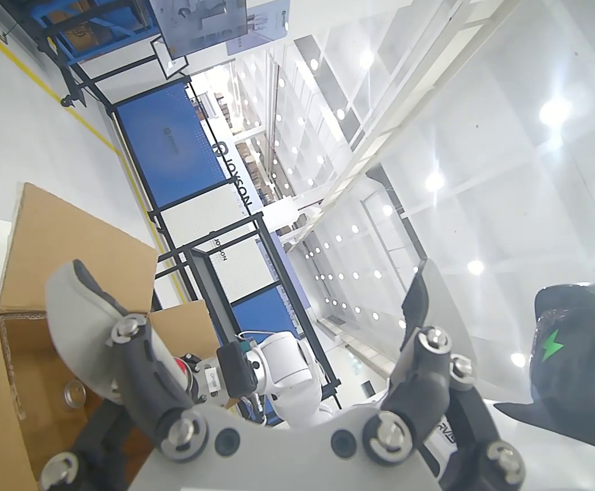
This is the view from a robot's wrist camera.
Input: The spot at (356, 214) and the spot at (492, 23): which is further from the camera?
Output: The spot at (356, 214)
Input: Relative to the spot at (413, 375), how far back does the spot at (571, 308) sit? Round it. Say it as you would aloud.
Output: Thirty-eight centimetres
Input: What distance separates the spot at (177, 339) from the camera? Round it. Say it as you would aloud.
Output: Fifty-one centimetres
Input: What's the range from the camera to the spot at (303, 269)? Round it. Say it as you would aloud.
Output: Six hundred forty-five centimetres
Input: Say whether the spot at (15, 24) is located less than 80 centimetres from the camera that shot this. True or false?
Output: False
